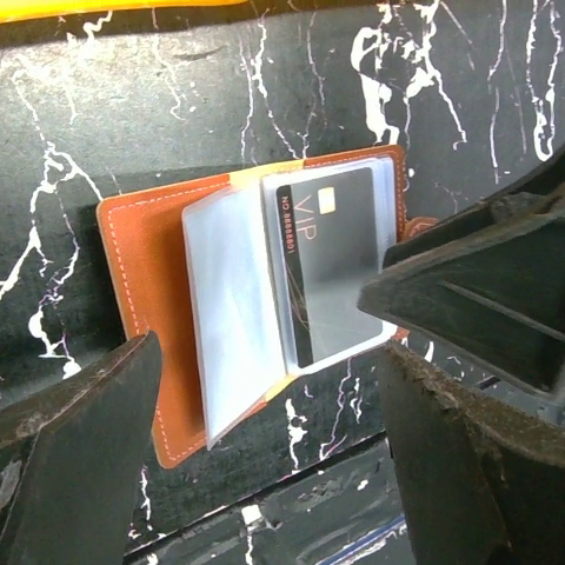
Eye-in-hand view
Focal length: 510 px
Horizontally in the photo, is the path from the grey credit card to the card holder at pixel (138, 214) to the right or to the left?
left

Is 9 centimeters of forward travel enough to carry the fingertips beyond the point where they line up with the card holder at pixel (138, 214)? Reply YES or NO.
YES

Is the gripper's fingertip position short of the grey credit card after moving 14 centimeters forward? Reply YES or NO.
NO

